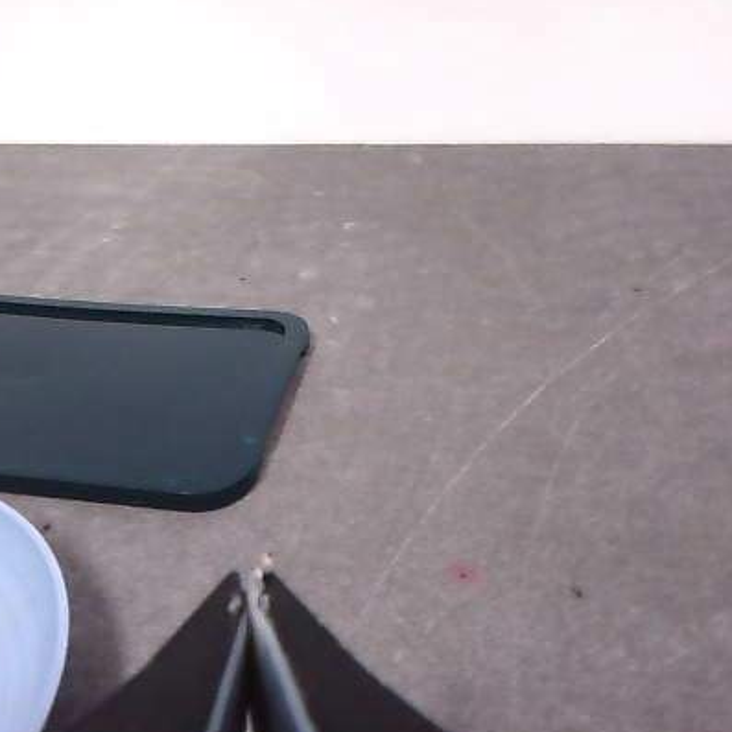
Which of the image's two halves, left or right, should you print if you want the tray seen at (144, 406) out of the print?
right
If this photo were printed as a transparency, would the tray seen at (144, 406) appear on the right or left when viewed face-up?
left
